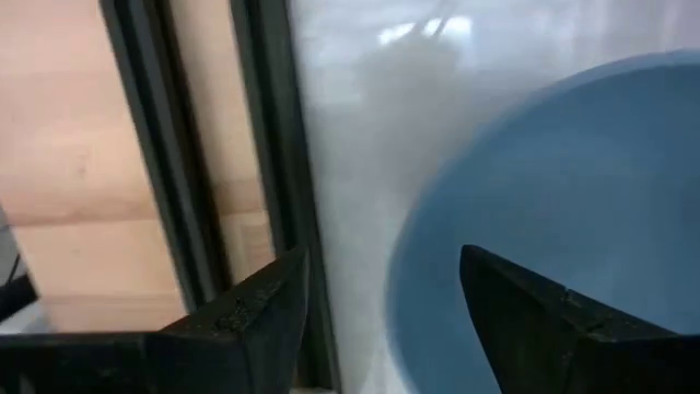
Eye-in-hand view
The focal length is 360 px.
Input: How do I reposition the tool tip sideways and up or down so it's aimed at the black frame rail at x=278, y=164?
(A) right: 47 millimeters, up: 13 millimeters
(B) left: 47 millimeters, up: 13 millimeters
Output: B
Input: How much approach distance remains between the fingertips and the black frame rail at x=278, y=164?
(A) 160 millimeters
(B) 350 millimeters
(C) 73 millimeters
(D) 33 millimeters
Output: C
